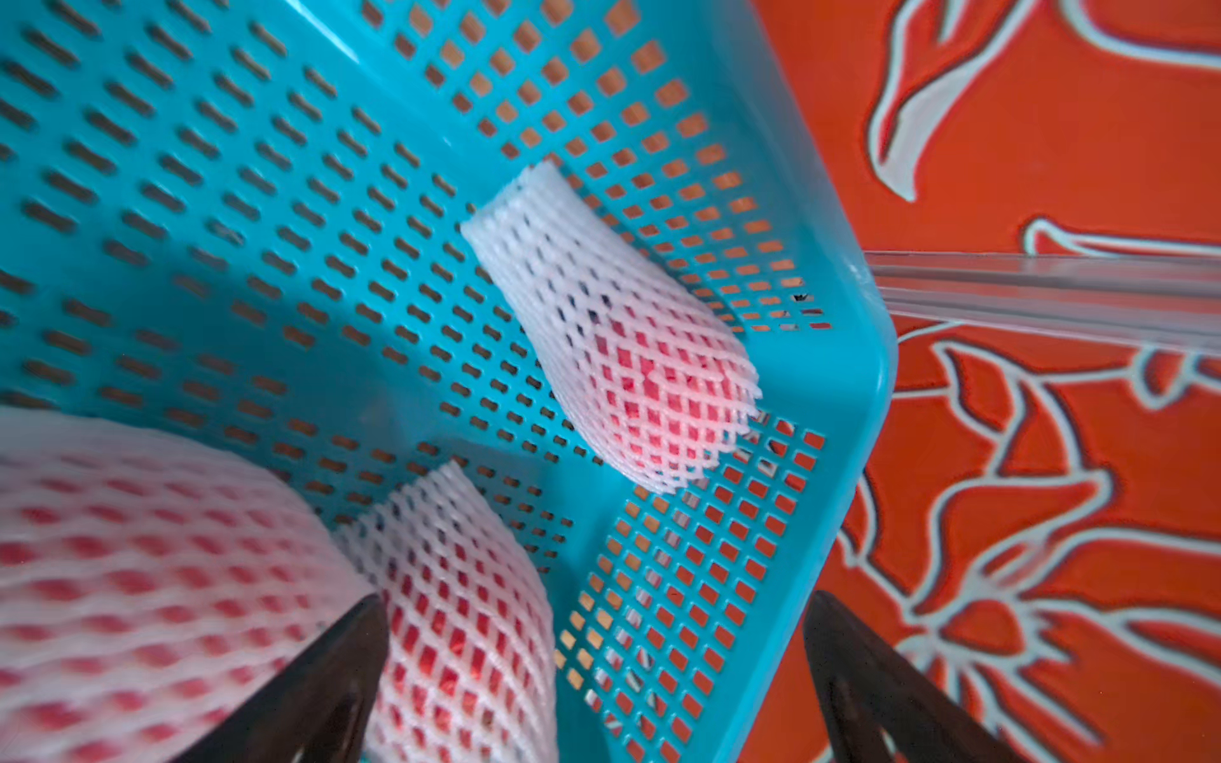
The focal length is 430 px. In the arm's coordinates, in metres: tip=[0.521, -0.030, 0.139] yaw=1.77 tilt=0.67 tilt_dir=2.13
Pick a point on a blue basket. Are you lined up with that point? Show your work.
Blue basket: pixel (252, 160)
Where the gripper would land, going straight down: (442, 440)
Error right in the picture ≈ -0.050 m
Error up in the picture ≈ 0.099 m
Picture right, in the arm's axes = (cos(yaw), sin(yaw)) = (cos(1.77), sin(1.77)) = (-0.198, 0.980)
Picture up, in the arm's axes = (-sin(yaw), cos(yaw)) = (-0.980, -0.198)
Move = error right * picture right + error up * picture up = -0.050 * (-0.198, 0.980) + 0.099 * (-0.980, -0.198) = (-0.087, -0.069) m
Target = tip + move = (0.521, -0.030) + (-0.087, -0.069) = (0.434, -0.099) m
Distance to move = sqrt((-0.087)^2 + (-0.069)^2) = 0.111 m
Lined up (within 0.02 m)? 0.111 >= 0.02, so no
